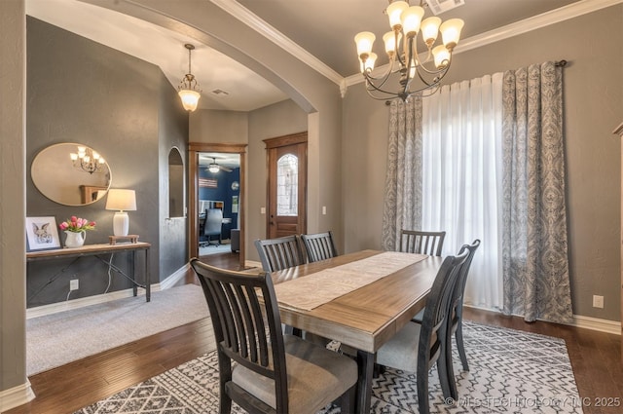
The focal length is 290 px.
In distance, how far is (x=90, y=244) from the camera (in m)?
3.36

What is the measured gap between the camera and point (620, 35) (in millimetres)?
2598

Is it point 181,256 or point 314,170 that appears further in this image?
point 181,256

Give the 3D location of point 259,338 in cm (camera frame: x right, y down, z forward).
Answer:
(-19, 49, 107)

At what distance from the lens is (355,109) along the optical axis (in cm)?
424

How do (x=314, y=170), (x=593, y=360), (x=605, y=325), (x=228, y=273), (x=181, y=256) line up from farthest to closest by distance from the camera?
(x=181, y=256) > (x=314, y=170) > (x=605, y=325) > (x=593, y=360) > (x=228, y=273)

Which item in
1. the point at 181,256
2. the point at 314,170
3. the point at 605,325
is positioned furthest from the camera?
the point at 181,256

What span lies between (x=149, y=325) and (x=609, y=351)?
3.97 meters

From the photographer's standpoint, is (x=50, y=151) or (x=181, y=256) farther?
(x=181, y=256)

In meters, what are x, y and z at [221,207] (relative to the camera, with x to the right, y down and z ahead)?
(-3.17, 0.03, 10.16)

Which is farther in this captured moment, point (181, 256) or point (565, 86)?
point (181, 256)

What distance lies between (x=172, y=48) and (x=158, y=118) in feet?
3.20

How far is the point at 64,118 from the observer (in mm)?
3195

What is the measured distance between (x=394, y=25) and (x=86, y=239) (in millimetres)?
3794

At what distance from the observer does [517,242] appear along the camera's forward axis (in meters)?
2.95

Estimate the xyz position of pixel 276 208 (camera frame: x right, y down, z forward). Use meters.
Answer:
(-0.63, 0.04, 5.23)

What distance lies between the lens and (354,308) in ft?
4.19

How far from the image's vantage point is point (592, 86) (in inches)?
106

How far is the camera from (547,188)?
9.16ft

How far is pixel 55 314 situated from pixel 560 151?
5.36 meters

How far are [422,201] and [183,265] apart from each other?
4152 mm

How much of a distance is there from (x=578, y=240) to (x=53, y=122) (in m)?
5.50

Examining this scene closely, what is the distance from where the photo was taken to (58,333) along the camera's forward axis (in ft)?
8.52
